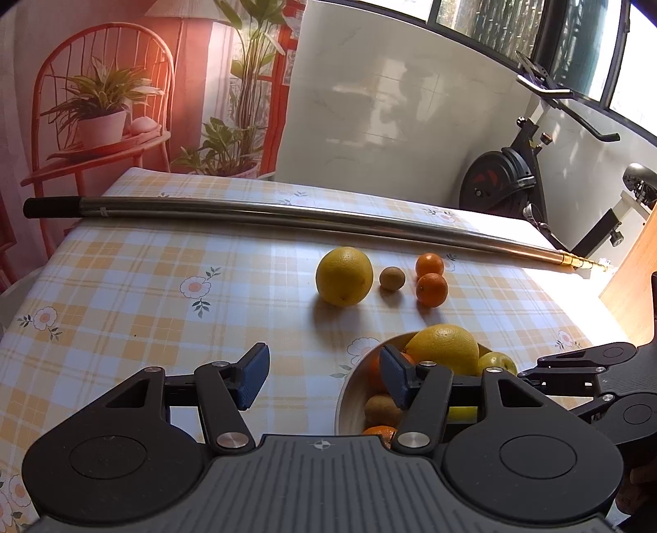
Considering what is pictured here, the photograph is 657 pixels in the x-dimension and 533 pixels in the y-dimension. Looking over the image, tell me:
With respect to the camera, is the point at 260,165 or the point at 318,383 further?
the point at 260,165

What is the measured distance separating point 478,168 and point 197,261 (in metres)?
1.471

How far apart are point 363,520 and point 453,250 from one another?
0.454 m

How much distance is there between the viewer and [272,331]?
0.268 metres

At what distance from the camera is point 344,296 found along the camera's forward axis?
280 millimetres

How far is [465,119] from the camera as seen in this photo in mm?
1328

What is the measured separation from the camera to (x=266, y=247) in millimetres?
358

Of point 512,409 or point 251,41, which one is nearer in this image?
point 512,409

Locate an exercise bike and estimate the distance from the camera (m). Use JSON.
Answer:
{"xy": [513, 184], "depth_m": 1.088}

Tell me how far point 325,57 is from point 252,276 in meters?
1.235

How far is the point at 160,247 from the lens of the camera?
319 mm

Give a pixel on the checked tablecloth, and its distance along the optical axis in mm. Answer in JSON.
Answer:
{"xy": [164, 287], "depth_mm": 277}

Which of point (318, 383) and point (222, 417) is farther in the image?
point (318, 383)

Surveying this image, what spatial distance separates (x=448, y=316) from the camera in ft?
1.078

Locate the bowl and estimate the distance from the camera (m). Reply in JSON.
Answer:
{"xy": [345, 394], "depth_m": 0.204}

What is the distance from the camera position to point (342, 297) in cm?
28.2

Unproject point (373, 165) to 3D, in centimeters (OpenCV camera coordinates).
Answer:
(26.0, -57.1, 148.5)

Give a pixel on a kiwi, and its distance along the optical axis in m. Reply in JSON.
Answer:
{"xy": [392, 278], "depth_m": 0.328}

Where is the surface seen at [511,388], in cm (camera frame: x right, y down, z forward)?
(5.8, 3.4, 7.7)

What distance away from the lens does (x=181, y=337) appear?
0.788ft

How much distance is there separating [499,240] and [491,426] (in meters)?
0.481

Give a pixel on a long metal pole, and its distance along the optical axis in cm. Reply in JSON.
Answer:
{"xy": [287, 213], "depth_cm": 38.2}
